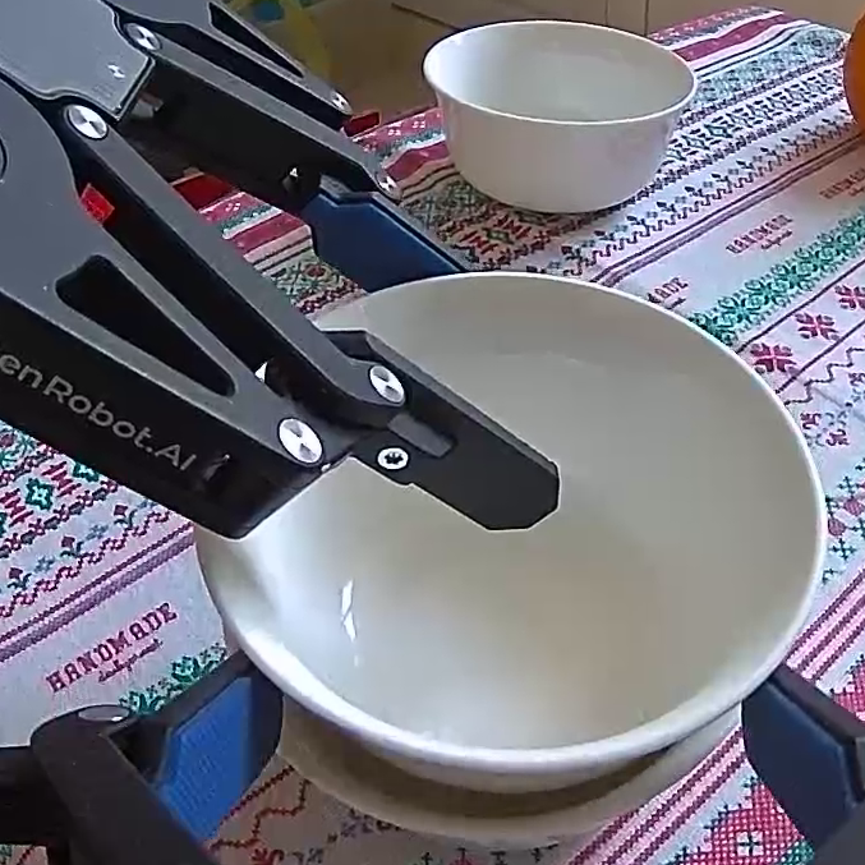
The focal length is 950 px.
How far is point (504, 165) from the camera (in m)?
0.346
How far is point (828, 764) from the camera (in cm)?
10.5
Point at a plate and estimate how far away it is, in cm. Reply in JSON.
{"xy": [408, 797], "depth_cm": 13.1}
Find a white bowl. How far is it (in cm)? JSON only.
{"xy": [564, 82], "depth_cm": 40.2}
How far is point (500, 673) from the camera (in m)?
0.168
